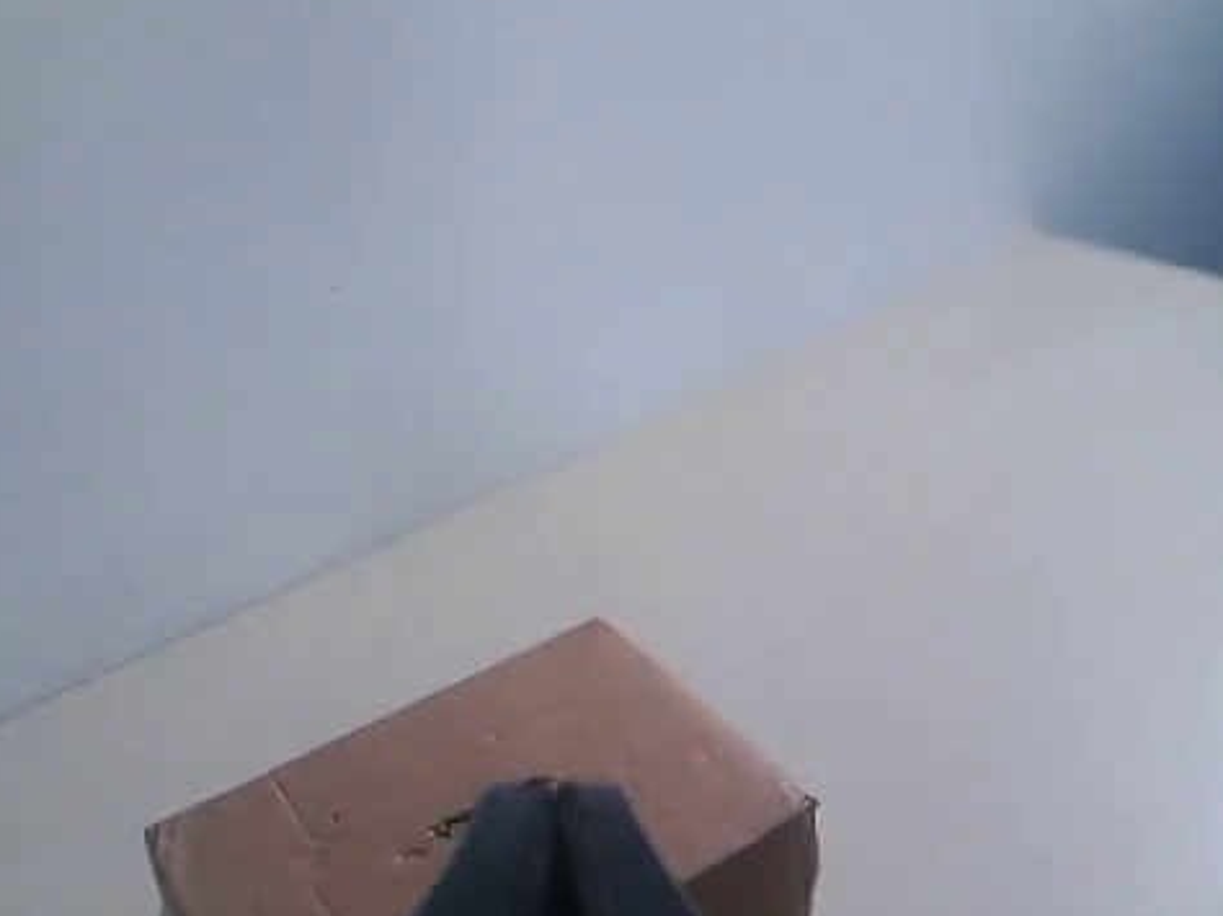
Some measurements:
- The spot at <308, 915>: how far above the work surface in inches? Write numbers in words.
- Four inches.
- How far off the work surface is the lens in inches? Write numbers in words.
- Seventeen inches.
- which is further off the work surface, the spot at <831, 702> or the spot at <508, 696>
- The spot at <508, 696>.
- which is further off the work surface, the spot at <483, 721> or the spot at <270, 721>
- The spot at <483, 721>.
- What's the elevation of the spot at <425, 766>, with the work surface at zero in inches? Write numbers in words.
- Four inches.
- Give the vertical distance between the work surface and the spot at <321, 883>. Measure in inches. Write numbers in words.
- Four inches.
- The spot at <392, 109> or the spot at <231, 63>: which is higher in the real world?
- The spot at <231, 63>.
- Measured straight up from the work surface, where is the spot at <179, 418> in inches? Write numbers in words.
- Five inches.
